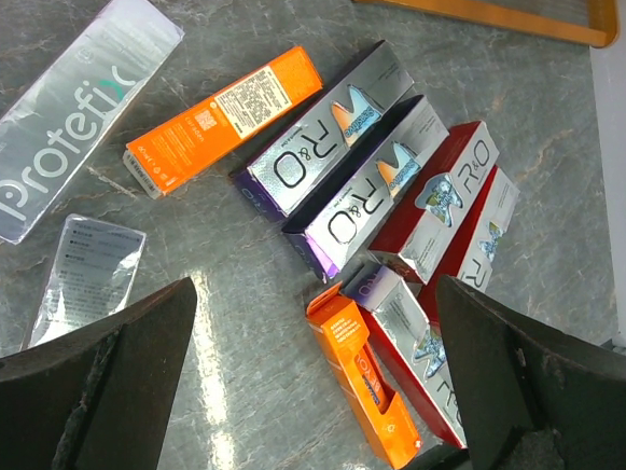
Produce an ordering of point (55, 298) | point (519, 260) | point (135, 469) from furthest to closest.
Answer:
point (519, 260)
point (55, 298)
point (135, 469)

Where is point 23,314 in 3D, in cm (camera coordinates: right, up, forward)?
(-17.9, -4.9, 26.1)

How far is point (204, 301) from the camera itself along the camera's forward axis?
321 millimetres

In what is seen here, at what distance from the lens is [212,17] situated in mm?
331

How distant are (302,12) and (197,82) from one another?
125 mm

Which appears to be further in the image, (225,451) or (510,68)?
(510,68)

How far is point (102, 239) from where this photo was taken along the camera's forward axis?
9.97 inches

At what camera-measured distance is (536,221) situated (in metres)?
0.56

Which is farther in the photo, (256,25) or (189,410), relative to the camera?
(256,25)

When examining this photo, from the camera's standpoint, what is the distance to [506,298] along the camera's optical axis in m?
0.52

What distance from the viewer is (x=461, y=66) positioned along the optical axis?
0.49m

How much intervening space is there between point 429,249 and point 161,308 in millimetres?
310

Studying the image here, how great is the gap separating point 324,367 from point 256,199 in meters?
0.16

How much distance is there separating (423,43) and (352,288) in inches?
11.05

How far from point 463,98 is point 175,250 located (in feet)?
1.22

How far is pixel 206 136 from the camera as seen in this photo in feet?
0.96

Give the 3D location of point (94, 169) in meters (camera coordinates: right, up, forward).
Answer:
(-0.147, 0.044, 0.284)

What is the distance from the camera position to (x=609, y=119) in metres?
0.66

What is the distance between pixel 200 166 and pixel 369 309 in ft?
0.59

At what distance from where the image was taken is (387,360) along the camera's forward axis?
0.40 m

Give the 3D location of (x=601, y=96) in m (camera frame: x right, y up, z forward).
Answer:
(0.464, 0.223, 0.664)

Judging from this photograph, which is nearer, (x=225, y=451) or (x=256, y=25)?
(x=225, y=451)

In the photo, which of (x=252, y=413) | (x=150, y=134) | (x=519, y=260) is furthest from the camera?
(x=519, y=260)
